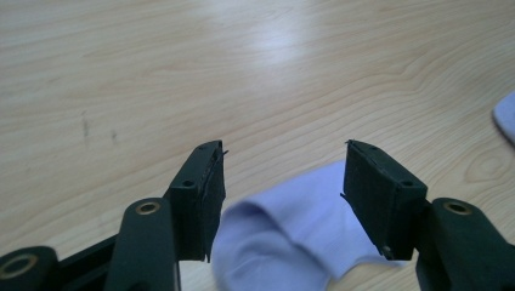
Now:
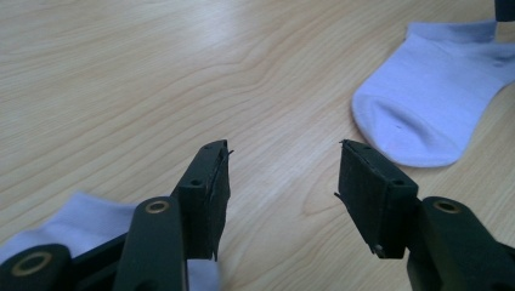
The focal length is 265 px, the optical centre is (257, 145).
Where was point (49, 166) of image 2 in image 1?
[284, 122]
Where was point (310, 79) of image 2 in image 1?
[457, 92]
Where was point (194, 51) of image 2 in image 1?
[365, 62]
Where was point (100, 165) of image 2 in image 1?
[317, 126]
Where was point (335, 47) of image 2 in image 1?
[474, 72]
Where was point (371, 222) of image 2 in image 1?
on the gripper
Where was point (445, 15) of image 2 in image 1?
out of view
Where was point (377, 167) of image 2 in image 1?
on the gripper
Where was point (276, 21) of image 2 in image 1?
[422, 47]
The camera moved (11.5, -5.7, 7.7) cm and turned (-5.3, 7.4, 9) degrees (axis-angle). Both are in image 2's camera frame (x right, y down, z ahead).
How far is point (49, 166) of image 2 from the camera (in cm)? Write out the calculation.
In image 1: (284, 122)
Lens distortion: small
With the camera's turn undone = (284, 122) rotated by (5.3, -7.4, -9) degrees = (244, 96)
Parallax in x = 244 - 49 = 195 px
Pixels from centre = 244 - 257 = -13 px
Depth = (focal length * move right - pixels from centre * move ahead) / parallax = (265 * 11.5 - (-13) * 7.7) / 195 = (3047.5 - (-100.1)) / 195 = 3147.6 / 195 = 16.1 cm
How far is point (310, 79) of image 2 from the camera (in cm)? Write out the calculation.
In image 1: (457, 92)
Lens distortion: small
With the camera's turn undone = (457, 92) rotated by (5.3, -7.4, -9) degrees = (401, 45)
Parallax in x = 401 - 310 = 91 px
Pixels from centre = 401 - 257 = 144 px
Depth = (focal length * move right - pixels from centre * move ahead) / parallax = (265 * 11.5 - 144 * 7.7) / 91 = (3047.5 - 1108.8) / 91 = 1938.7 / 91 = 21.3 cm
